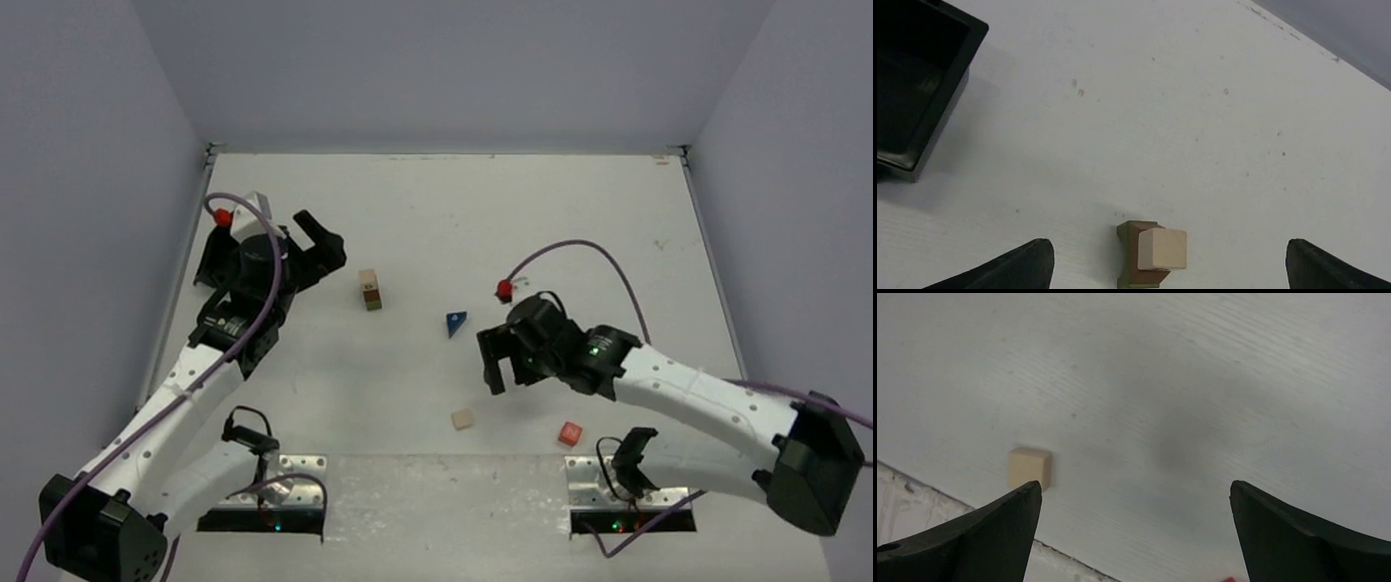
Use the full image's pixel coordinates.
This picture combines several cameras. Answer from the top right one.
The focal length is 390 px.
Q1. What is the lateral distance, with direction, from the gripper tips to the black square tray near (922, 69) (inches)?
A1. 8.2 inches to the left.

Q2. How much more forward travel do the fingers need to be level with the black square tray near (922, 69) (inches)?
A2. About 8.3 inches.

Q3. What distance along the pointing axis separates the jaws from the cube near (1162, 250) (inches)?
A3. About 3.5 inches.

